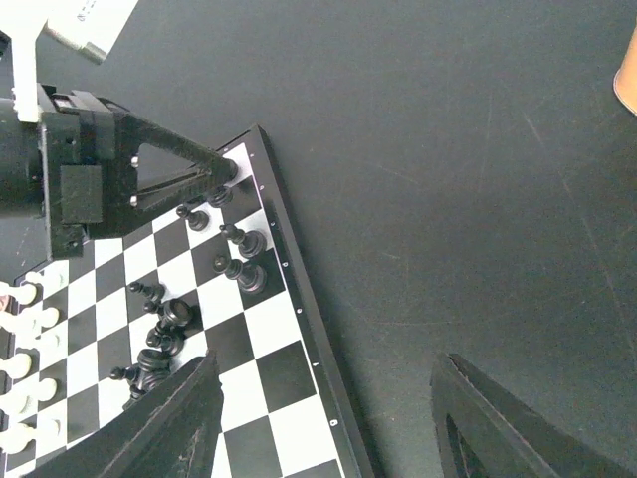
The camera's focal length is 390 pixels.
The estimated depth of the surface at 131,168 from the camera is 7.7 inches.
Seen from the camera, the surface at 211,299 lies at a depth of 10.2 inches.
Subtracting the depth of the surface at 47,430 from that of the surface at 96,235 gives -3.2 inches.
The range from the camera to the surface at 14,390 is 11.8 inches.
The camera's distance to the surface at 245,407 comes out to 8.7 inches.
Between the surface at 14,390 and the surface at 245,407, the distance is 8.2 inches.
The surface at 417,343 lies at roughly 8.3 inches from the camera.
